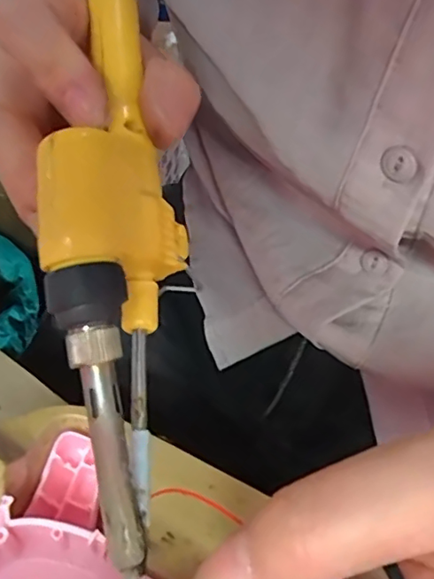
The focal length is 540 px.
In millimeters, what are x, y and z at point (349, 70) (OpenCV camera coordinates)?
(42, -70, 171)

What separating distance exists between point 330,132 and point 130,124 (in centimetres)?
6.8

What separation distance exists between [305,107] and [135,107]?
6.1 cm

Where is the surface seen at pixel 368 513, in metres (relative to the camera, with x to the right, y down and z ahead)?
(0.030, 0.044, 0.114)

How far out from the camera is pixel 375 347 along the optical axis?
0.748 ft

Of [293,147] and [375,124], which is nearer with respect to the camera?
[375,124]

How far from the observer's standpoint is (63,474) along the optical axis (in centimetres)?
19.8

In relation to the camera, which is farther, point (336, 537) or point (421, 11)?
point (421, 11)

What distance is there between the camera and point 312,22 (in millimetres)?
178

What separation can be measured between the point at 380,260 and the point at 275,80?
9.1cm

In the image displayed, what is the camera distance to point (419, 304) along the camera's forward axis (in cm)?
23.3

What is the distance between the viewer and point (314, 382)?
0.266 m

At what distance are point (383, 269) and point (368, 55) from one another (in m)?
0.098

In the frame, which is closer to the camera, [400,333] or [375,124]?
[375,124]

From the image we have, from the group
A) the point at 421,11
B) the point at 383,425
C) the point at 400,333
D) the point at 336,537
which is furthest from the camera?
the point at 383,425

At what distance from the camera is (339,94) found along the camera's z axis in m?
0.175

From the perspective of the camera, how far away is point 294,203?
258mm

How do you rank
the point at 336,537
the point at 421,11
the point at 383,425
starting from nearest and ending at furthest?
the point at 336,537, the point at 421,11, the point at 383,425

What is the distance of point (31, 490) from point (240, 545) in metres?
0.095

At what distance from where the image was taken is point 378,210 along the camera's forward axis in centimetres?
18.2

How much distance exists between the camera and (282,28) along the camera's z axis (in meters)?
0.185

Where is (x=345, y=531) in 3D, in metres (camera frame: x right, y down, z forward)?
(0.025, 0.047, 0.114)

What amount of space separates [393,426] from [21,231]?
0.658m
